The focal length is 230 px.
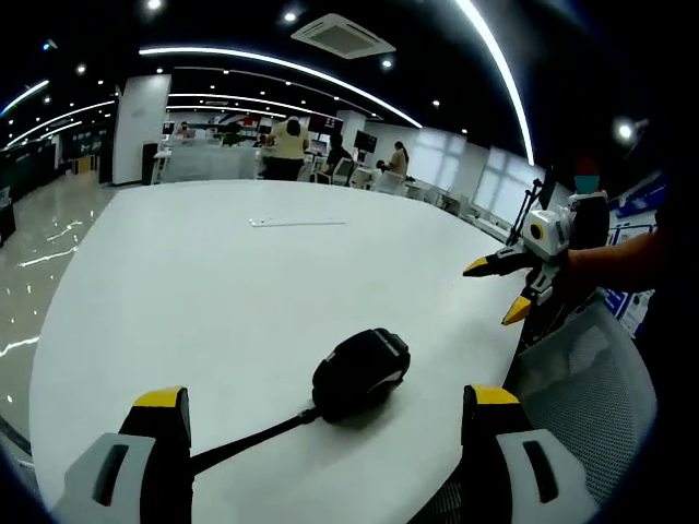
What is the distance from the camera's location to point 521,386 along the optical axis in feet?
0.81

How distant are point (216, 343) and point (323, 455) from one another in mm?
160

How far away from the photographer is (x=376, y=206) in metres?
1.02

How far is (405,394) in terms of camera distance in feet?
0.73

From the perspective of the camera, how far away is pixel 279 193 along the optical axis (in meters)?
0.83

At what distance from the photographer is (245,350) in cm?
22.6

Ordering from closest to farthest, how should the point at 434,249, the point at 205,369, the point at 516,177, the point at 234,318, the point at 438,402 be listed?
the point at 205,369 < the point at 438,402 < the point at 234,318 < the point at 434,249 < the point at 516,177

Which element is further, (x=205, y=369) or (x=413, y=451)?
(x=205, y=369)

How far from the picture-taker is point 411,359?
0.27 meters

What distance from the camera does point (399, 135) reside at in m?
6.04

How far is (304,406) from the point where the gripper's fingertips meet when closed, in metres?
0.10

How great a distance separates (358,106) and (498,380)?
7325 mm

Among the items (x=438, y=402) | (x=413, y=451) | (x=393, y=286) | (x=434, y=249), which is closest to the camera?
(x=413, y=451)

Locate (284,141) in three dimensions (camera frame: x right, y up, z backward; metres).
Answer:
(-0.730, 1.899, -2.780)

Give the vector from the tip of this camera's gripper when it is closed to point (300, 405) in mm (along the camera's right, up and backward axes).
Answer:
(-37, -61, -75)

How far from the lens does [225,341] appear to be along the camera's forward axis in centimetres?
22.9

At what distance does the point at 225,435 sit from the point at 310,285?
254 mm

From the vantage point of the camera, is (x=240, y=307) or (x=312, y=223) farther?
(x=312, y=223)

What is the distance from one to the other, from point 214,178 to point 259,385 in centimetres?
116.3

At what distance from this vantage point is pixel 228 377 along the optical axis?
0.19m

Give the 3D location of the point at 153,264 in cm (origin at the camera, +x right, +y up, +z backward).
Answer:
(-30.6, 2.1, -29.8)

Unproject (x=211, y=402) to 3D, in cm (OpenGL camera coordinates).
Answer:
(-11.3, -11.3, -16.4)

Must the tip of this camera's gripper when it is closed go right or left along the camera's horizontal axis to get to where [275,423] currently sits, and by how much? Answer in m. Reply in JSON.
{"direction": "left", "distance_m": 0.057}

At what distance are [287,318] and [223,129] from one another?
6670 millimetres

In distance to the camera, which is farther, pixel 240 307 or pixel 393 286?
pixel 393 286

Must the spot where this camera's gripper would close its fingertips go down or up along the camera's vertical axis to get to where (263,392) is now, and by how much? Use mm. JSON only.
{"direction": "down", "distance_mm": 50}
